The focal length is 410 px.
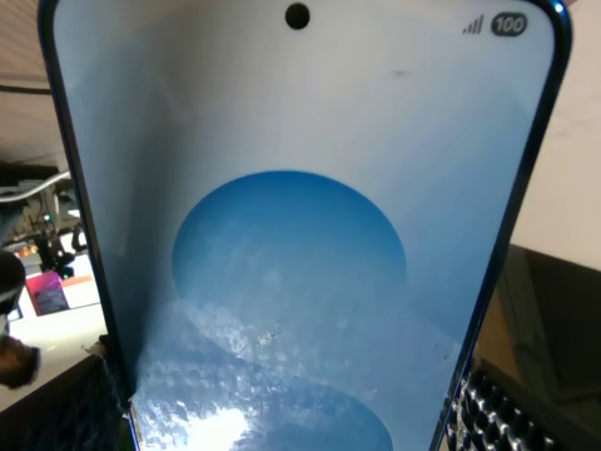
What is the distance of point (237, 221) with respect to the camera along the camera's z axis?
0.071 metres

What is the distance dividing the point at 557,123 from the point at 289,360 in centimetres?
66.3

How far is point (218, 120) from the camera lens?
0.207ft

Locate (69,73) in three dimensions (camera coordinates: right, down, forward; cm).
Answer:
(-3.6, -2.3, 6.1)

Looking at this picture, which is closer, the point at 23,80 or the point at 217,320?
the point at 217,320

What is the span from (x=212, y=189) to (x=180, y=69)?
19 mm

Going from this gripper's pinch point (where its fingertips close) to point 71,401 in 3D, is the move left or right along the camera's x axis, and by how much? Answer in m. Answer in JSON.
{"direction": "left", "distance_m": 0.038}

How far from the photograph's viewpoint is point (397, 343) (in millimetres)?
81

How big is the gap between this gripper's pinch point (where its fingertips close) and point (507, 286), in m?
1.008

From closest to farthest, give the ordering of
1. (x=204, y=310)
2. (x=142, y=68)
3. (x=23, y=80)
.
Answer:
(x=142, y=68)
(x=204, y=310)
(x=23, y=80)

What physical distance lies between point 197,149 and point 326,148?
0.021 meters

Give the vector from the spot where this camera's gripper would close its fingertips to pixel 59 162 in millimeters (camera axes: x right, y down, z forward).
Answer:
(-346, -125, 482)

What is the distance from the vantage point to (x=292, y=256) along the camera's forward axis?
2.89 inches

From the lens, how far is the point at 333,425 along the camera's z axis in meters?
0.093

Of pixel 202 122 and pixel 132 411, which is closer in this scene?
pixel 202 122

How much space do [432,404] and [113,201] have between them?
0.252ft

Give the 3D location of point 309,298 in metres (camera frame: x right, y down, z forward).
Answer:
(0.002, 0.014, 0.077)

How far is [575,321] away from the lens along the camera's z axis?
3.013 ft

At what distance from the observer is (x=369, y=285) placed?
0.075 m

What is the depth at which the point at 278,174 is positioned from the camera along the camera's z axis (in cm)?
6.6

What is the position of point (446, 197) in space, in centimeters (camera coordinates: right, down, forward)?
(2.4, -0.5, 6.7)

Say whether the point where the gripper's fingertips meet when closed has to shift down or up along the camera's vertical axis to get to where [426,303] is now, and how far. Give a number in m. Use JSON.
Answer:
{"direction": "up", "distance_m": 0.019}

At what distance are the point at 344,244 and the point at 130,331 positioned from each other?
4.9 cm

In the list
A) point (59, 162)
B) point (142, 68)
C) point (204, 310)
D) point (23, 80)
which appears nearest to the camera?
point (142, 68)

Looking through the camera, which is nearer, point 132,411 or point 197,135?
point 197,135

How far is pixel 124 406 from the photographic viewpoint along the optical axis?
94mm
